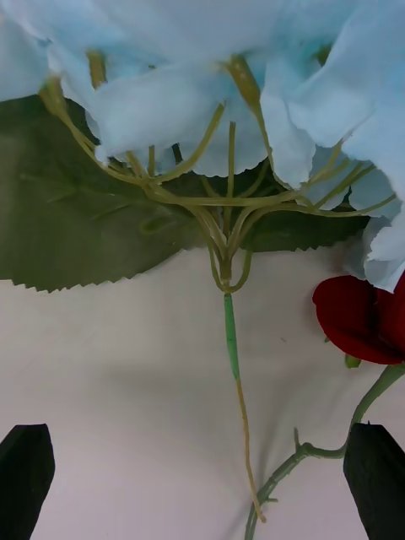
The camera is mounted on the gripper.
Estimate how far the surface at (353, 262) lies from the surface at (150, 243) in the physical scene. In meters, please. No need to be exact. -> 0.10 meters
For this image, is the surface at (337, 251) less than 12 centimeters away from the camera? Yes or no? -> No
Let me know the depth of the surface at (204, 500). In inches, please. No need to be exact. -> 9 inches
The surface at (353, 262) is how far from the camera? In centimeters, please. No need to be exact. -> 16 centimeters
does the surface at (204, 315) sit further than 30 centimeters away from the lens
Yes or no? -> No
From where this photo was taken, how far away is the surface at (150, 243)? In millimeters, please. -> 145 millimeters
